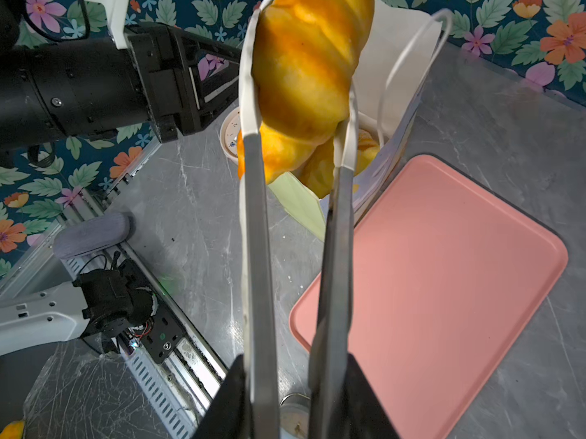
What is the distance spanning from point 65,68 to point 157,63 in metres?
0.057

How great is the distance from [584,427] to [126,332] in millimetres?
726

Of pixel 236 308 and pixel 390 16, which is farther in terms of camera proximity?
pixel 236 308

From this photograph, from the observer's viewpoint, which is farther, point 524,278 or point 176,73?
point 524,278

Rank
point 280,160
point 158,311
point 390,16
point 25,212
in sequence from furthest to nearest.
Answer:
point 25,212 > point 158,311 > point 390,16 > point 280,160

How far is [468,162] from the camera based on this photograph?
0.486 metres

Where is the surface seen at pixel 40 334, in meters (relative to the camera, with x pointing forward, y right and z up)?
(0.347, -0.313, -0.133)

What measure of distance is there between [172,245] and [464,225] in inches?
21.28

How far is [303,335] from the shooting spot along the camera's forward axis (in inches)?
18.55

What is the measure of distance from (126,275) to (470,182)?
66.1 centimetres

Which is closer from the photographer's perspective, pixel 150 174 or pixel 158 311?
pixel 158 311

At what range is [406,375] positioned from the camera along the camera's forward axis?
0.428 metres

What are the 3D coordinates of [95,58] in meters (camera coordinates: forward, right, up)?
(0.178, -0.130, 0.099)

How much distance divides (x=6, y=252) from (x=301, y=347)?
0.663m

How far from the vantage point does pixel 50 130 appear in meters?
0.181

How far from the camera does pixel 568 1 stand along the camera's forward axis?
39.5cm

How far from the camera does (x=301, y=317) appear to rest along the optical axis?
0.478 metres

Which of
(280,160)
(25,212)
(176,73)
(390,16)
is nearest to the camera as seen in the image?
(280,160)

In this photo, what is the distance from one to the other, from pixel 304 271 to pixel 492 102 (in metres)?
0.449

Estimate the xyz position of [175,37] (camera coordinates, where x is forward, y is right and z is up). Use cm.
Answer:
(18.0, -7.8, 11.3)

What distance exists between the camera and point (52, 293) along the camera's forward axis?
37.1 cm

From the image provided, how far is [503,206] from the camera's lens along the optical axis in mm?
453

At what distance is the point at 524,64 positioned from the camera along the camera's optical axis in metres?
0.501
